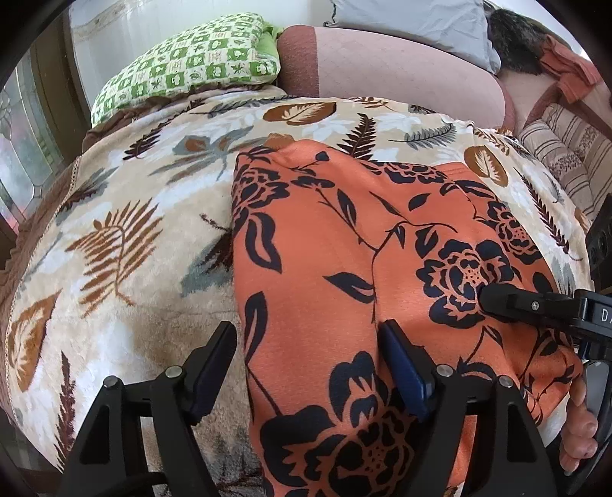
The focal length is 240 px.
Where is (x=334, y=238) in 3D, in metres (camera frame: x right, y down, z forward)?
(0.014, -0.012, 0.114)

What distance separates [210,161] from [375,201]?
21.9 cm

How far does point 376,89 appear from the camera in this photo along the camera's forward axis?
451mm

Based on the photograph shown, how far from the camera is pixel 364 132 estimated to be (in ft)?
1.07

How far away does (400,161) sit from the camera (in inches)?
11.00

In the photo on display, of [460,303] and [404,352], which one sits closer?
[404,352]

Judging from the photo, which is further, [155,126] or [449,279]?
[155,126]

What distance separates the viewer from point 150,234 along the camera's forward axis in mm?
189

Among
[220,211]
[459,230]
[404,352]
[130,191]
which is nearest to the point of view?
[404,352]

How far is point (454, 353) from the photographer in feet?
0.32

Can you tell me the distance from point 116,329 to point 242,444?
0.12 meters

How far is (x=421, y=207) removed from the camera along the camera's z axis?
155mm

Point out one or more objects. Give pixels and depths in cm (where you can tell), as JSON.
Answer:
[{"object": "pink bolster", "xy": [402, 69]}, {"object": "green checked pillow", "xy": [191, 65]}, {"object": "leaf-print blanket", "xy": [134, 229], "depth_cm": 19.3}]

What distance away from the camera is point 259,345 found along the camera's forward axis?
86 mm

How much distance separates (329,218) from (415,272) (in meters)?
0.06

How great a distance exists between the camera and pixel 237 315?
5.82 inches

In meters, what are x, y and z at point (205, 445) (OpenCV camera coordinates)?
(-0.058, 0.106, 0.097)

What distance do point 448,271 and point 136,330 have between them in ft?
0.69
